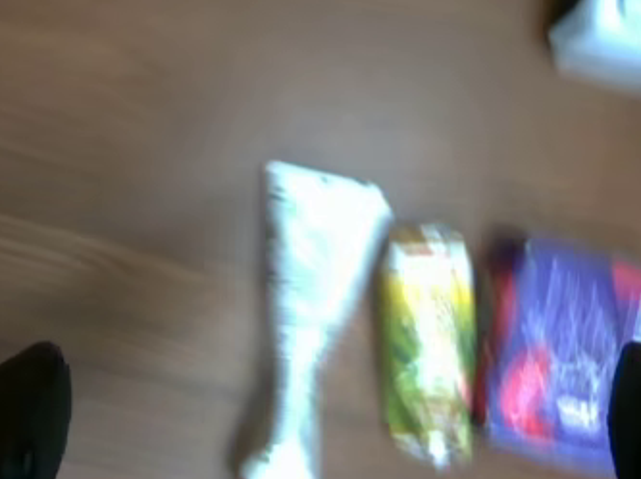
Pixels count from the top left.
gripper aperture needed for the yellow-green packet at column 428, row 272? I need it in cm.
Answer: Approximately 5.6 centimetres.
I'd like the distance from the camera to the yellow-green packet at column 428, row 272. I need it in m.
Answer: Approximately 0.387 metres.
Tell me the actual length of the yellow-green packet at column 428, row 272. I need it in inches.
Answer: Approximately 5.8 inches.
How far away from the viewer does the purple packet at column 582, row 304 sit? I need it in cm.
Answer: Approximately 38.7 centimetres.
